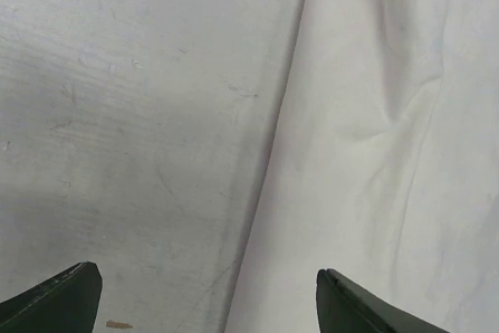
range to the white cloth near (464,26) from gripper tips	21.8 cm
